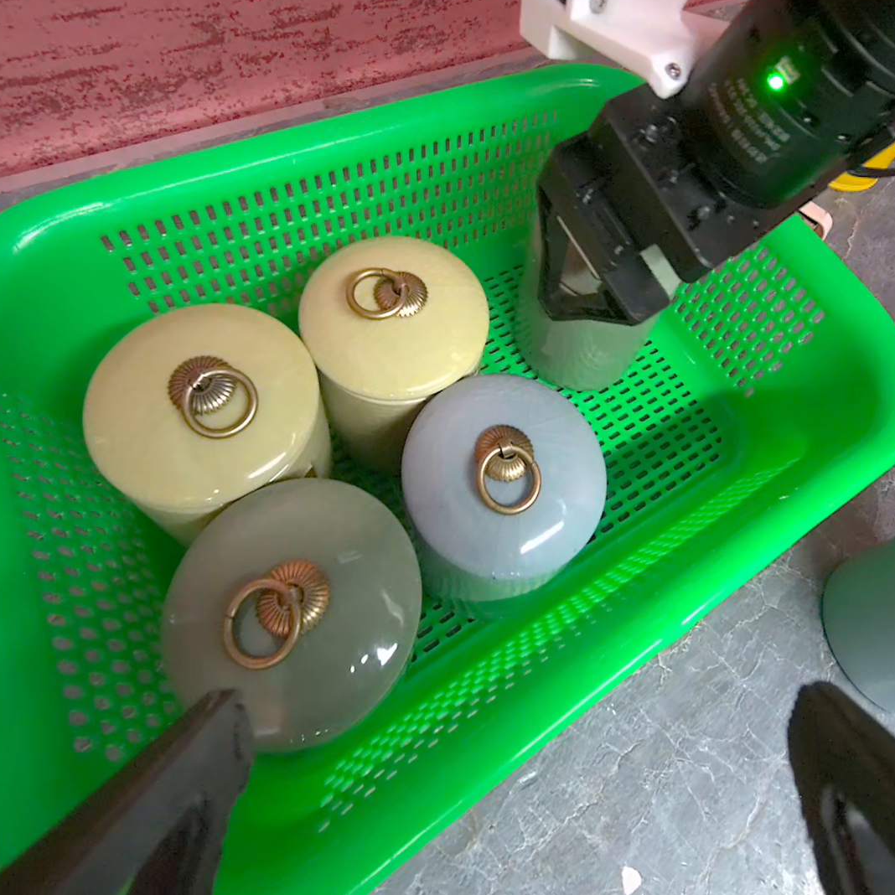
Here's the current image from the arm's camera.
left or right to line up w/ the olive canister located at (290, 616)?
left
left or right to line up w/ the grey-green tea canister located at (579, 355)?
right
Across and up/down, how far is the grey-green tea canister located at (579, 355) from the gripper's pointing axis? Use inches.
1.3 inches to the right / 1.5 inches down
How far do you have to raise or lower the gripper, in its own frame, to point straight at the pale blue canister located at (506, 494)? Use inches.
1.5 inches down
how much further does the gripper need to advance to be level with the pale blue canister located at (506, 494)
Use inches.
4.3 inches
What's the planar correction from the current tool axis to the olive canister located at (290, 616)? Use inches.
2.8 inches to the left / 1.9 inches down
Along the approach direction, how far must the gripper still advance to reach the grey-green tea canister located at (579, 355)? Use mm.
229 millimeters
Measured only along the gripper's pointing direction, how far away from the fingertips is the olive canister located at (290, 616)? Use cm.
6.4 centimeters
